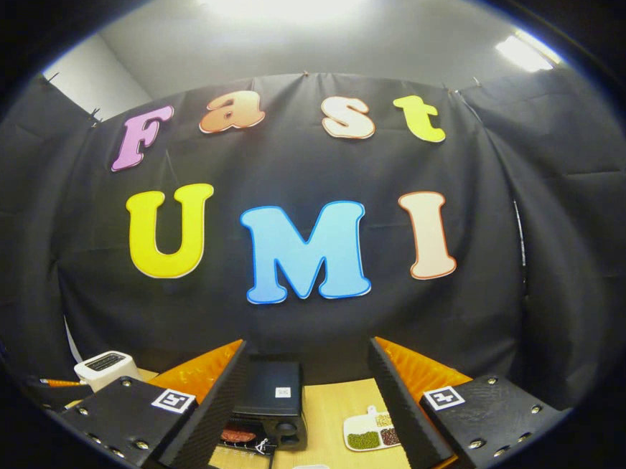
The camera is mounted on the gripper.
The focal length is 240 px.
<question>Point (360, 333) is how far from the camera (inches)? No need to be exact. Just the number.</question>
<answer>26</answer>
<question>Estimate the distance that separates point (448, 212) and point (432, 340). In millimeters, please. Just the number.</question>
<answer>539</answer>
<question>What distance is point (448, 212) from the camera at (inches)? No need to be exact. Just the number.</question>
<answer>31</answer>
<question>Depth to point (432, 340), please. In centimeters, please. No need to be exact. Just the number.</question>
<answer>67</answer>
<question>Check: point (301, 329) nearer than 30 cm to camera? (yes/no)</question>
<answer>no</answer>
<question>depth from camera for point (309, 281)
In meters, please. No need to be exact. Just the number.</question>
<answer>0.69</answer>
